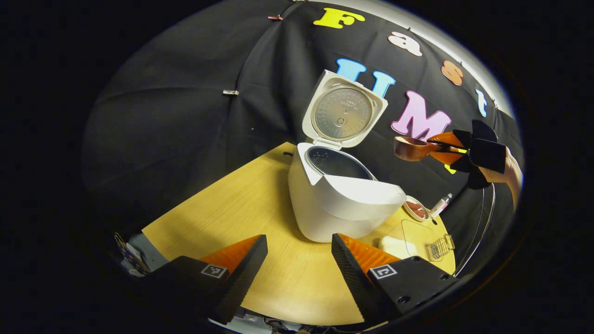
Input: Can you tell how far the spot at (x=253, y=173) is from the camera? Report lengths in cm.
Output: around 50.1 cm
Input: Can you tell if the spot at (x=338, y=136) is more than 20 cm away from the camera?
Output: yep
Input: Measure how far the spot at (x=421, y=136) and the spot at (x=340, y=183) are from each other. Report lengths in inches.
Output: around 30.6 in
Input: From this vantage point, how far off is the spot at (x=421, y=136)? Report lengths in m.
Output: around 0.607 m
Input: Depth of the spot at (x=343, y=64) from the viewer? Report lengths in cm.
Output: around 58.4 cm
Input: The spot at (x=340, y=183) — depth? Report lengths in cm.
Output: around 23.6 cm
